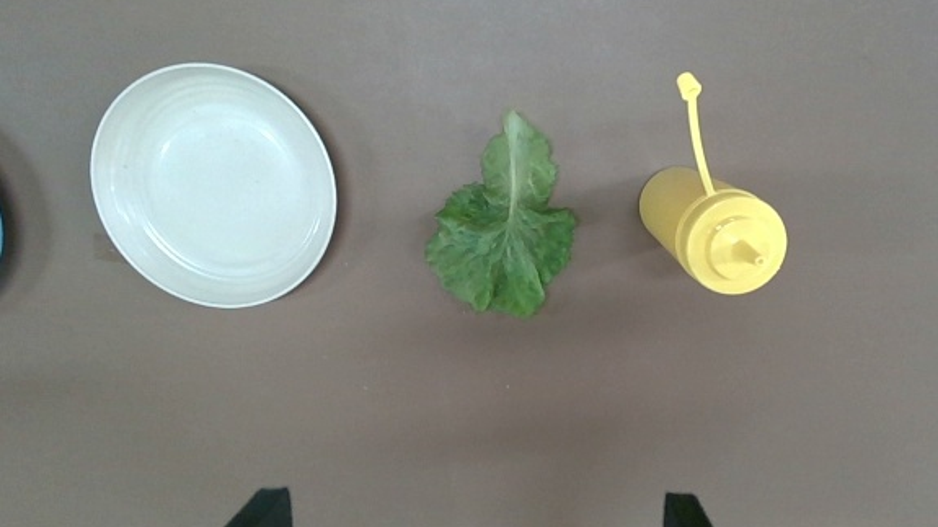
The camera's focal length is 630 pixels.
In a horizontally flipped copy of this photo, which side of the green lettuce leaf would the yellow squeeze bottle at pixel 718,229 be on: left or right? left
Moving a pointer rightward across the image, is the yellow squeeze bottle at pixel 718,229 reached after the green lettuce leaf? yes
